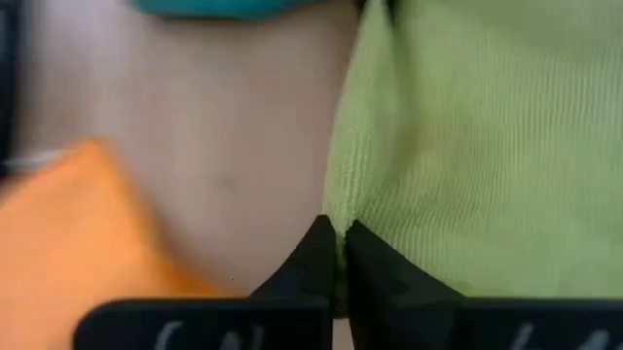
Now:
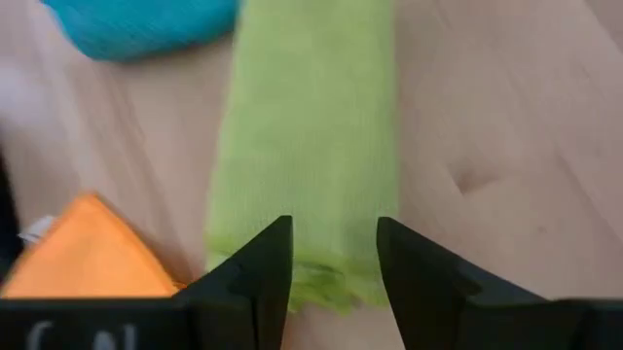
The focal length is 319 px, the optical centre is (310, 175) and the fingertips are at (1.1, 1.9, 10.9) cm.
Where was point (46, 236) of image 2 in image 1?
[38, 171]
